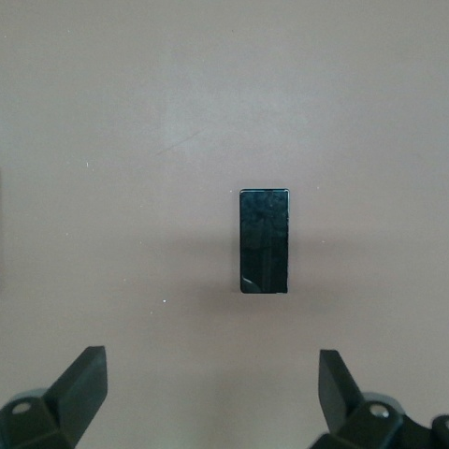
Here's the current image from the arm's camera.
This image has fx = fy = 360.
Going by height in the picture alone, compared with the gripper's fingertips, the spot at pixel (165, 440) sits lower.
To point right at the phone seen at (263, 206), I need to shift 0.05 m to the right and 0.05 m up.
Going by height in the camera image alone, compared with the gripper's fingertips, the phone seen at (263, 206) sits higher.
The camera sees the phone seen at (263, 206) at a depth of 0.53 m.
